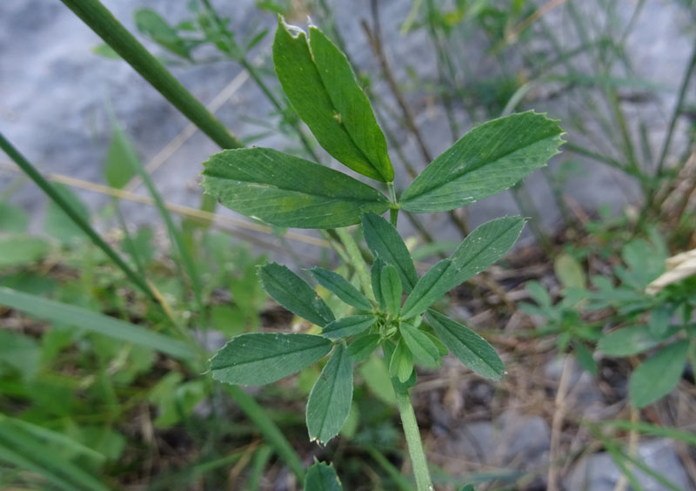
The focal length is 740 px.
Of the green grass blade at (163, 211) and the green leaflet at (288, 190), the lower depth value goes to the green leaflet.
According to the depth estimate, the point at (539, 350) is 0.195 metres from the camera.
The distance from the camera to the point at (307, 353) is 0.087 metres.
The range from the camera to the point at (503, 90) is 0.212 metres.
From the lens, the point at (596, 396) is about 0.189 metres away.
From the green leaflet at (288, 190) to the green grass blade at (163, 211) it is 0.078 metres.
